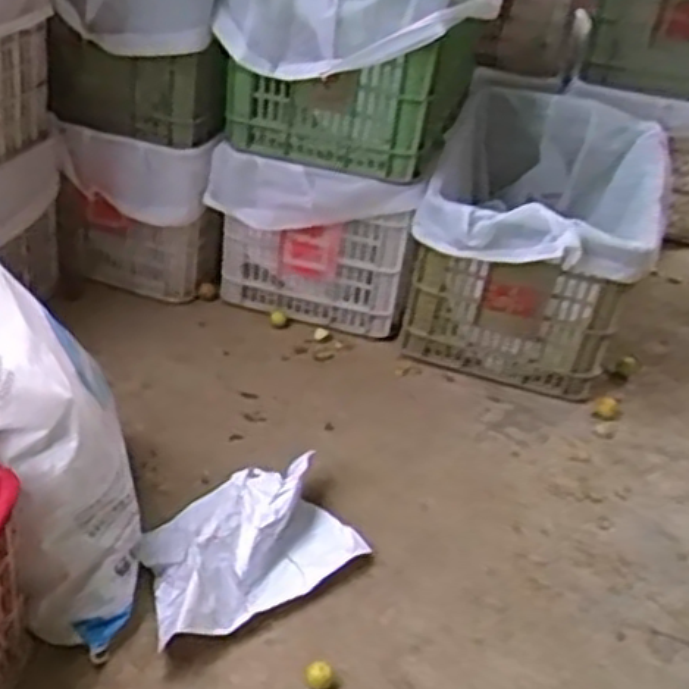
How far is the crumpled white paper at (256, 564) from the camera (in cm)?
136.7
